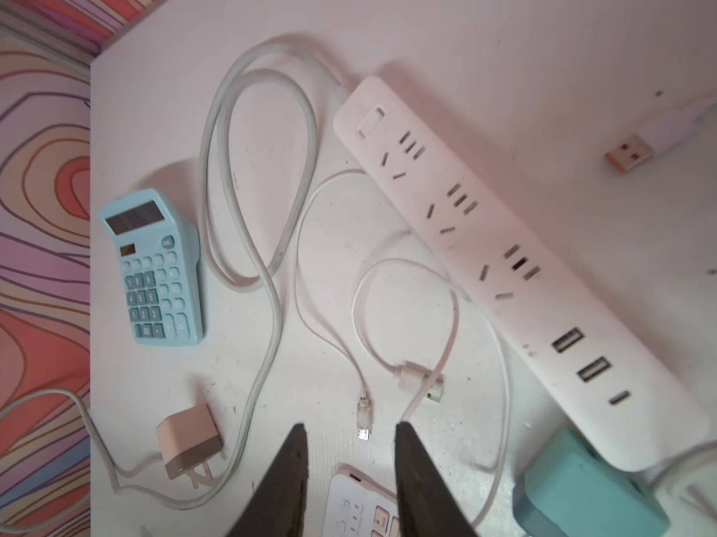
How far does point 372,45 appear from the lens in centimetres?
21.4

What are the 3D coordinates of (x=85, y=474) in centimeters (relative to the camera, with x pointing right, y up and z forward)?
(-42.8, -30.1, 46.3)

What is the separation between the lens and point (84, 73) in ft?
1.484

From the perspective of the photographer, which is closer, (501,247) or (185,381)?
(501,247)

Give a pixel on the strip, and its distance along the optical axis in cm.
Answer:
(496, 242), 15.0 cm

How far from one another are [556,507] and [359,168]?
208 millimetres

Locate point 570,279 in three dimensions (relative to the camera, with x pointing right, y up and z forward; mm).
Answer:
(96, -5, 138)

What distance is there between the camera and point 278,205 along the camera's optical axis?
25.6cm

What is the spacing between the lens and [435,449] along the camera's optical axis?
18.9 centimetres

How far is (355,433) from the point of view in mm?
216

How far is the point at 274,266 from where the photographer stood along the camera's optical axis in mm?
251

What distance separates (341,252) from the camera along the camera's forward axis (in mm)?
224

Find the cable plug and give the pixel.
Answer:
(363, 414)

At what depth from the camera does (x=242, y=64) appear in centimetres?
27.3

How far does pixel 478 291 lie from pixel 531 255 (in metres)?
0.029

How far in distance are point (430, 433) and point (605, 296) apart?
0.121 metres

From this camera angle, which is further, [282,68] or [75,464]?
[75,464]

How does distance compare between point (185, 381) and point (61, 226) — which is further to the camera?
point (61, 226)

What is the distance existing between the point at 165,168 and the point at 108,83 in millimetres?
198
